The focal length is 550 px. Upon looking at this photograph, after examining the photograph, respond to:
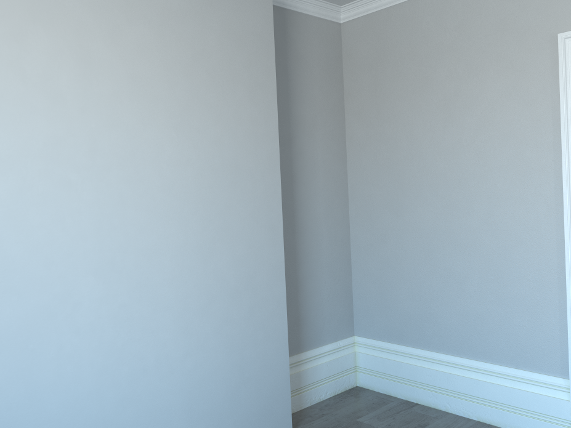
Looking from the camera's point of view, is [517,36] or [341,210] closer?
[517,36]

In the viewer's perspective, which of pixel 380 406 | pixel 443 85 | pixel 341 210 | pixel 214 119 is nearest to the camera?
pixel 214 119

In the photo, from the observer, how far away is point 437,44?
3399 mm

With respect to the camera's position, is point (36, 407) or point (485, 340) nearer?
point (36, 407)

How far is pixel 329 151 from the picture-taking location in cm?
387

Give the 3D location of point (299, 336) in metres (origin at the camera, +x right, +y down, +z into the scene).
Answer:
(0.10, 0.82, 3.67)

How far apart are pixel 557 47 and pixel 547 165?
0.63m

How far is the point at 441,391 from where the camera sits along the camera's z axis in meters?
3.48

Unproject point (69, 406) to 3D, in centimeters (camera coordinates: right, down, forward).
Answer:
(-92, 82, 236)

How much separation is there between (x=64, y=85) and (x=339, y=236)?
2.20 meters

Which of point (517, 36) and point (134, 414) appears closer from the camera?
point (134, 414)

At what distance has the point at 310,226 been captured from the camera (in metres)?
3.74

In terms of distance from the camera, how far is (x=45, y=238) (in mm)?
2295

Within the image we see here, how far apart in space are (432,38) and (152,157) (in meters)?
1.95

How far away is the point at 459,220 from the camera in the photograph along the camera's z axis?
3.36m

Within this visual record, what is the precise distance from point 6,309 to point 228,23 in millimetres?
1779

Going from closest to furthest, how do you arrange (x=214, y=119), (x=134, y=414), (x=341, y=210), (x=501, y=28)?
(x=134, y=414), (x=214, y=119), (x=501, y=28), (x=341, y=210)

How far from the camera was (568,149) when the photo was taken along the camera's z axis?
2.83 m

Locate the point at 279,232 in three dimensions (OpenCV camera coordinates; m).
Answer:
(-0.04, 0.11, 3.18)

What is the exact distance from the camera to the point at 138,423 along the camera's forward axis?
257cm

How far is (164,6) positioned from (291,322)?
2.07 meters

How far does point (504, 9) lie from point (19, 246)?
2787mm

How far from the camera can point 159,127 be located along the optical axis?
8.70ft
